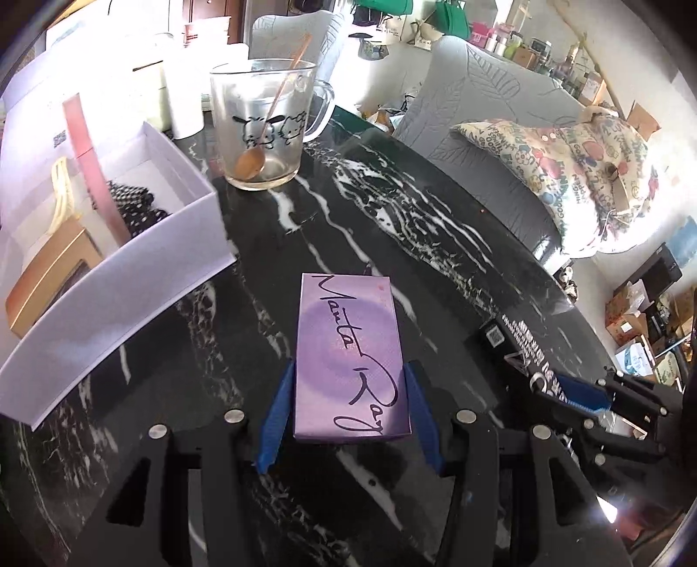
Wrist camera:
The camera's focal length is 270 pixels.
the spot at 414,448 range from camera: 125 millimeters
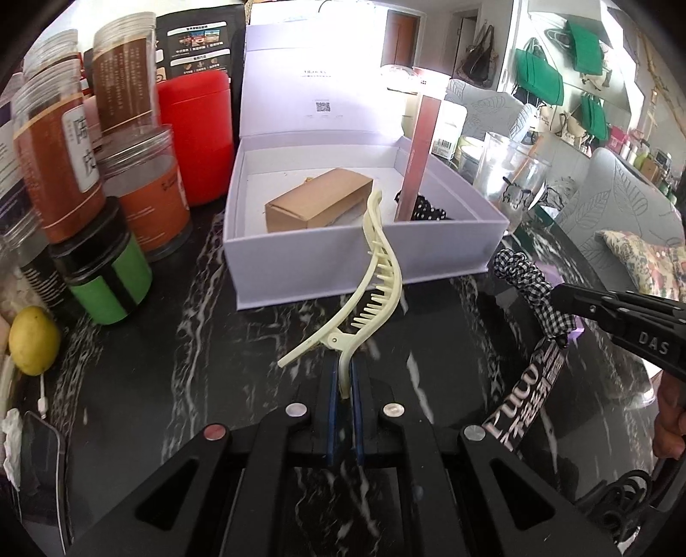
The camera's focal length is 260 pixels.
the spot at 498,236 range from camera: 196 millimeters
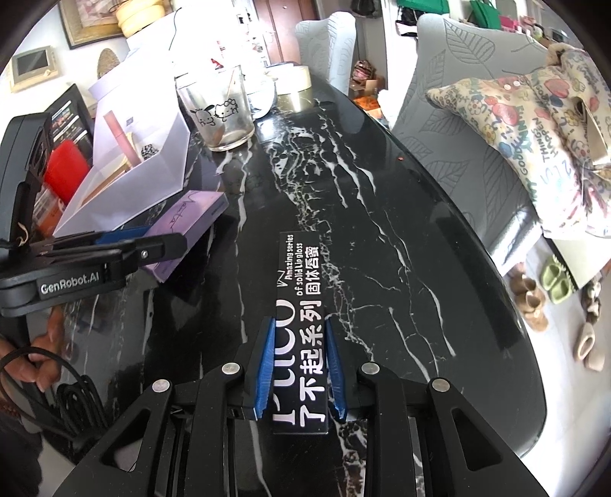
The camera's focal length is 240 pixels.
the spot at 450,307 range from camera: 123 millimeters
